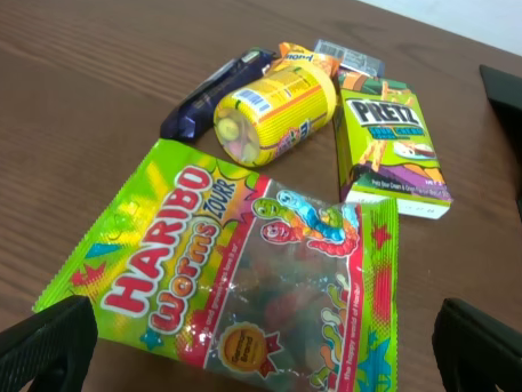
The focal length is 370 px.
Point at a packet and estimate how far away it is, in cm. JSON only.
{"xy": [234, 273], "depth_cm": 20.8}
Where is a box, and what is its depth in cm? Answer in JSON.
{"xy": [387, 156], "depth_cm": 28.3}
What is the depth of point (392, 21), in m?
0.52
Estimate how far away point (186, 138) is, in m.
0.28
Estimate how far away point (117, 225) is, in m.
0.22
